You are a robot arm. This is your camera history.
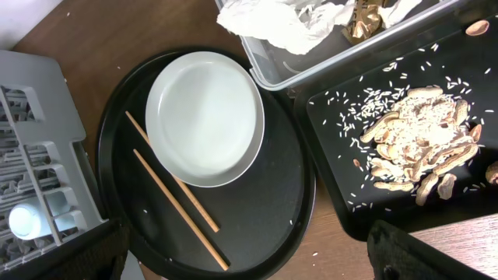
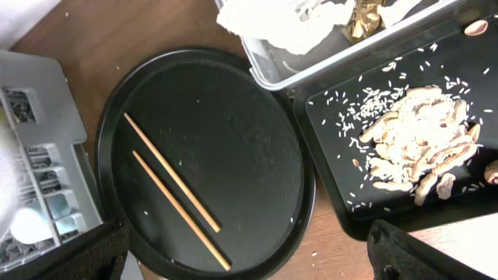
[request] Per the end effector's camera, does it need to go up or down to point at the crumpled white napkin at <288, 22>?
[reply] Up.
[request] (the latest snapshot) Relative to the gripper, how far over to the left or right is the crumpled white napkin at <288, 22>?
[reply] Right 4.0 centimeters.
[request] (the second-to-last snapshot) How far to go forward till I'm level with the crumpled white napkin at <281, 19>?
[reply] Roughly 19.9 centimeters.
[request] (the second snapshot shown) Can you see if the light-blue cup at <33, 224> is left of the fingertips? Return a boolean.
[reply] True
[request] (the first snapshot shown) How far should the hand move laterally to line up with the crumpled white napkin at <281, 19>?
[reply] Right 3.2 centimeters.
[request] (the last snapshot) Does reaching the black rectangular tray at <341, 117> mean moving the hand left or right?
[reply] Right.
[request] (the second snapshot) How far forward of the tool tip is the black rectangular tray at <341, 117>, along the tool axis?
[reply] Roughly 22.0 centimeters.
